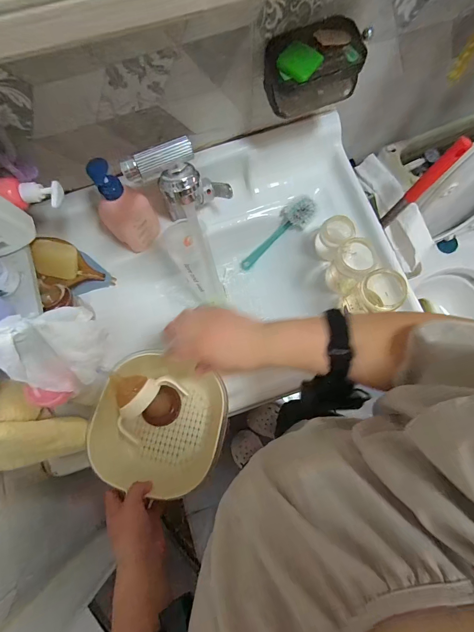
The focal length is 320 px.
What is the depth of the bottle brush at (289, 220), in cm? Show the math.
Opposite edges: (241, 269), (312, 199)
Physical size across the line of sight ~ 21.4 cm
Size in the image = sqrt((312 - 241)**2 + (269 - 199)**2) = 100 px
Distance = focal length * physical size / size in the image = 320 * 21.4 / 100 = 68.5 cm
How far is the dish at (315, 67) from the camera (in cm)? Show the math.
Opposite edges: (263, 84), (367, 49)
Physical size across the line of sight ~ 16.1 cm
Size in the image = sqrt((367 - 263)**2 + (84 - 49)**2) = 110 px
Distance = focal length * physical size / size in the image = 320 * 16.1 / 110 = 46.8 cm
